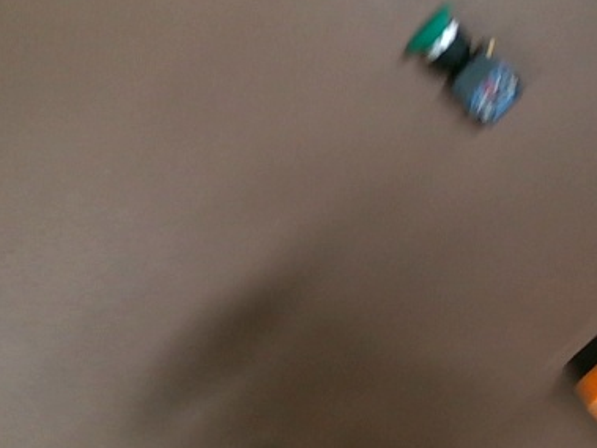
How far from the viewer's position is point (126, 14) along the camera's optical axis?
445 mm

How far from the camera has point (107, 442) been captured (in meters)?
0.530

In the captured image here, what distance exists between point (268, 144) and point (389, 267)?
13.0 cm

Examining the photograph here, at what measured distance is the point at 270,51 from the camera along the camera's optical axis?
0.439 metres

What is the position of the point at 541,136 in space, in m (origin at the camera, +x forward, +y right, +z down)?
(0.431, 0.177, -0.064)

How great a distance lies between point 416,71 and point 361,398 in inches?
10.32

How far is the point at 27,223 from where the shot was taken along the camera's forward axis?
1.607ft

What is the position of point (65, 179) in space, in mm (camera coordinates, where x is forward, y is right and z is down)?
(479, -171, -32)

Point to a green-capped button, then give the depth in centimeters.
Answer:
(459,60), 40.4 centimeters

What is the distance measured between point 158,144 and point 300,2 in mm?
143

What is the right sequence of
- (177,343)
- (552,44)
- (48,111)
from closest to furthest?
(552,44)
(48,111)
(177,343)

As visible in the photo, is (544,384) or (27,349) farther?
(27,349)

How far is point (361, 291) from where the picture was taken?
0.474 m

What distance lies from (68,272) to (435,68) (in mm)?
318

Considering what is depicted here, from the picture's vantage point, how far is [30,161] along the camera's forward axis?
47.8 cm

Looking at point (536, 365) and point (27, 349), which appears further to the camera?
point (27, 349)

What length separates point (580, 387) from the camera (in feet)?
1.551

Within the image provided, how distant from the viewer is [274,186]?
1.516 feet
